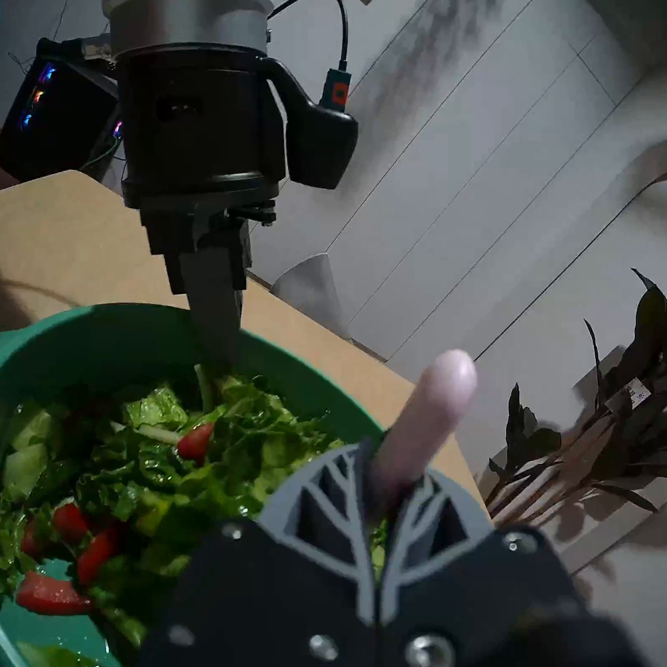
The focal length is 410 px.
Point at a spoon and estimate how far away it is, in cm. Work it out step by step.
Pixel: (430, 418)
Edges: (394, 421), (436, 453)
Span in pixels = sqrt((436 - 394)^2 + (453 - 421)^2) = 53 px
True span ≈ 1.3 cm
Distance = focal length * true span / span in pixels = 410 * 1.3 / 53 = 10.1 cm
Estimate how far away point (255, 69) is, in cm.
17.2
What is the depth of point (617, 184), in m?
1.978
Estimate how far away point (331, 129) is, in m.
0.195
